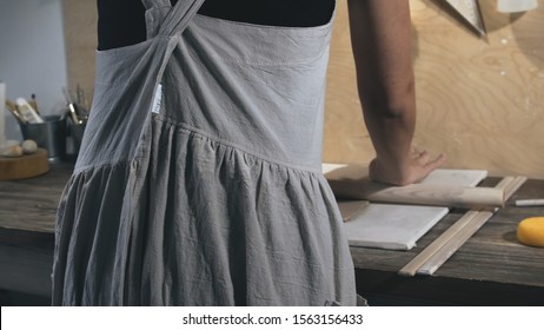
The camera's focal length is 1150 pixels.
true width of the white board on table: 0.30 meters
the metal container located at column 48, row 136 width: 0.10 meters
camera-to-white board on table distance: 2.30 meters
